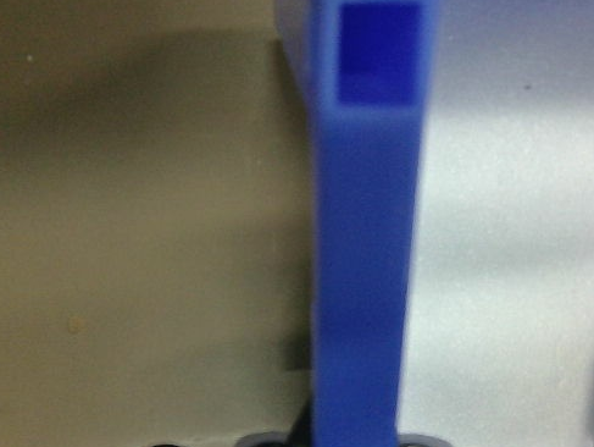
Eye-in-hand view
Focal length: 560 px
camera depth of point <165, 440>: 10.9 inches
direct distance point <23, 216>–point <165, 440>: 5.0 inches
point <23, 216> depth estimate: 9.5 inches
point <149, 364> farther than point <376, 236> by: 7.6 inches
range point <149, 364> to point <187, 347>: 0.8 inches
